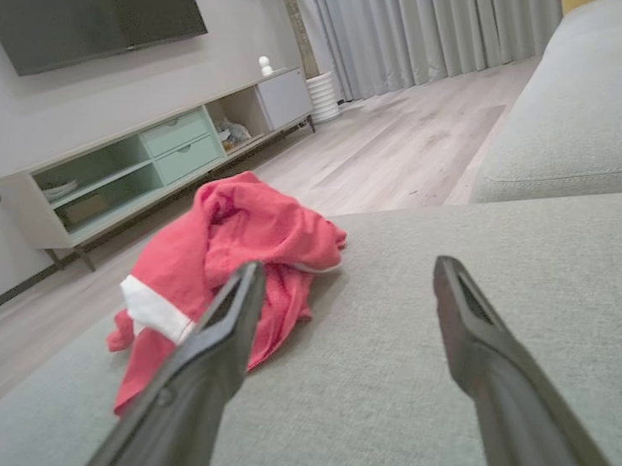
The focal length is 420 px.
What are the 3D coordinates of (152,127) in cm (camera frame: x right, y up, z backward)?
(-79.5, 53.4, -218.3)

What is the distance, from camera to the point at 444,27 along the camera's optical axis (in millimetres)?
3373

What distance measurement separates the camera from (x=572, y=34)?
135.9 cm

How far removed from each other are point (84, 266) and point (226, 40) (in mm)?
1852

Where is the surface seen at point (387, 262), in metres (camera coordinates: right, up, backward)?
(0.068, -0.026, -0.368)

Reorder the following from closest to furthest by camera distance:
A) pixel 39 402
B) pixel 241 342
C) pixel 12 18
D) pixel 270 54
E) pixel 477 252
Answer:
pixel 241 342 → pixel 477 252 → pixel 39 402 → pixel 12 18 → pixel 270 54

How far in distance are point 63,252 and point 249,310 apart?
240.2 centimetres

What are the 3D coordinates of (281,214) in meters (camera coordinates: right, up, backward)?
(-0.023, 0.014, -0.341)

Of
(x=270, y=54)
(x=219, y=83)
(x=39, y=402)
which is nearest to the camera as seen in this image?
(x=39, y=402)

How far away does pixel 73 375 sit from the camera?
0.410 meters

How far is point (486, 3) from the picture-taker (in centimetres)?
314.3

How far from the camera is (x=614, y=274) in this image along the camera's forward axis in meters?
0.247

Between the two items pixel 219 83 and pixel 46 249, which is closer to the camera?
pixel 46 249

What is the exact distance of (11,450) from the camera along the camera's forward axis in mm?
345

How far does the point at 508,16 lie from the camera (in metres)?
3.100

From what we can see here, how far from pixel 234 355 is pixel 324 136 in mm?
2968

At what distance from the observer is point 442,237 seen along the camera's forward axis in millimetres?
373

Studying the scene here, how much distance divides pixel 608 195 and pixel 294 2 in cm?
345.1

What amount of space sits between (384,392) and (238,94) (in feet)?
9.423

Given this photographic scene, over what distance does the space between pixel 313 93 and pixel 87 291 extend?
2273mm

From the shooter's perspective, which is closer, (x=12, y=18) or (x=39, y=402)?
(x=39, y=402)

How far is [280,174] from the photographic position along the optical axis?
2.425 m

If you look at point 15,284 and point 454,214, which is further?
point 15,284
